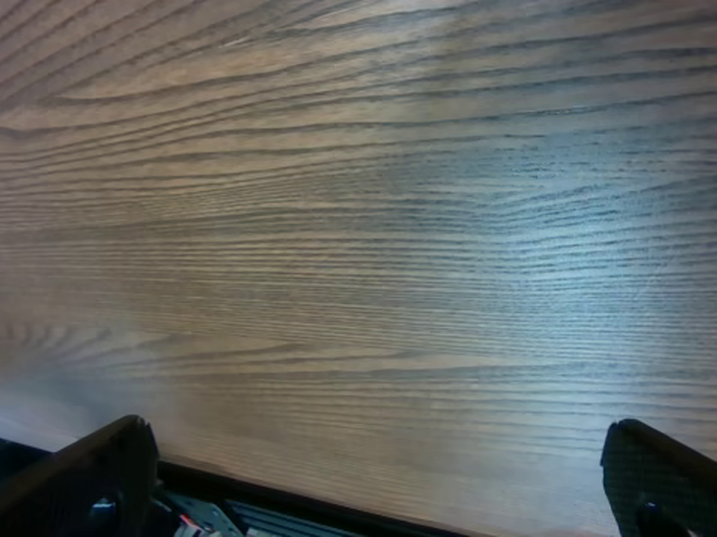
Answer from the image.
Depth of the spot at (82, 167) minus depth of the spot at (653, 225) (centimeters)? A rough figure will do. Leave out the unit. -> 10
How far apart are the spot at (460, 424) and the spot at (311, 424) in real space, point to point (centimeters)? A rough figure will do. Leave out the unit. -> 12
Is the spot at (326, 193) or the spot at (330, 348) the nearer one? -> spot at (326, 193)
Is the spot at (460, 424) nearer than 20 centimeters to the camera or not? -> No.
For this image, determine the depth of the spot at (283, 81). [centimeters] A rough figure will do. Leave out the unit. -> 19
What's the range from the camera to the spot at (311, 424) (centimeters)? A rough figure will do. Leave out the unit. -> 35
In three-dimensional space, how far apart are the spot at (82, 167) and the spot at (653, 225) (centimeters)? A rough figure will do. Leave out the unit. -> 27
